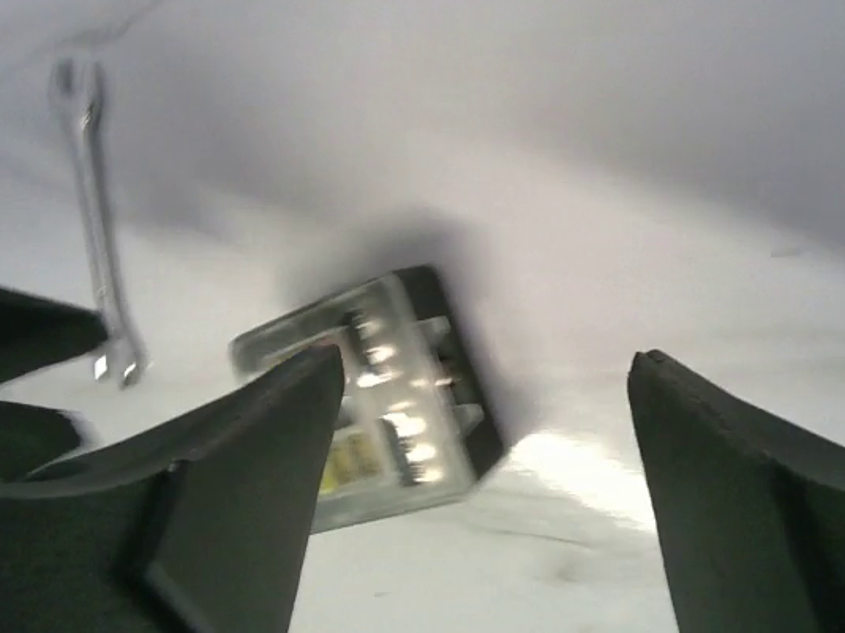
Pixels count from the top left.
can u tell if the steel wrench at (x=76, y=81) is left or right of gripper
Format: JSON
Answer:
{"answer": "left"}
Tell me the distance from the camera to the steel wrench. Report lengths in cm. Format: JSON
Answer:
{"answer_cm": 32.2}
